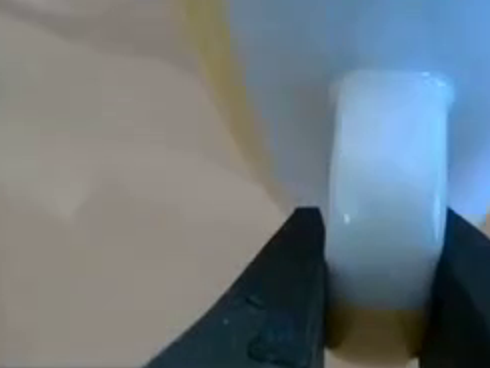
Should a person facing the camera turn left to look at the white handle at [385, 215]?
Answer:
yes
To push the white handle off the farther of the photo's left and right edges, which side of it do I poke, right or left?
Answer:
right
